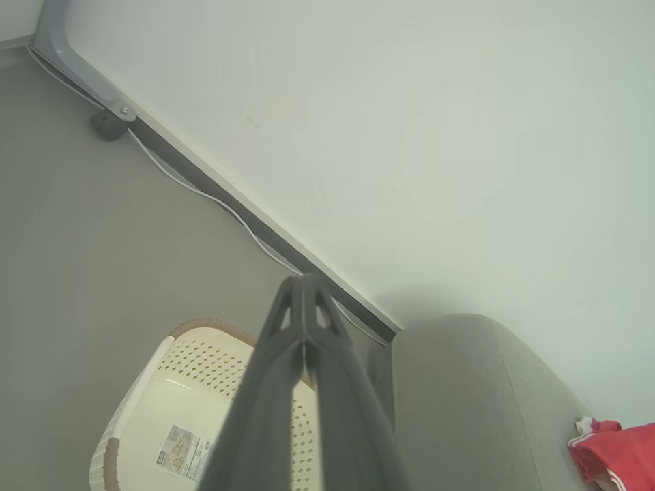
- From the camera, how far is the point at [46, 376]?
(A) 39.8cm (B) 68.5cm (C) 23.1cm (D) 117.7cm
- (A) 39.8cm
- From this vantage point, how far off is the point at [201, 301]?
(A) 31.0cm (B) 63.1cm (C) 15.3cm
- (B) 63.1cm
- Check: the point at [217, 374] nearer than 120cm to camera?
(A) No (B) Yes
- (B) Yes
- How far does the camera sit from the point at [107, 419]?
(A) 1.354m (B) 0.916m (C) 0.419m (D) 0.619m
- (C) 0.419m
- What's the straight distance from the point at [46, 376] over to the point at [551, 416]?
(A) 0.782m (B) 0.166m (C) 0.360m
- (A) 0.782m
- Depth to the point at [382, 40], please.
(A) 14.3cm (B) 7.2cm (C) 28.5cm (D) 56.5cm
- (D) 56.5cm
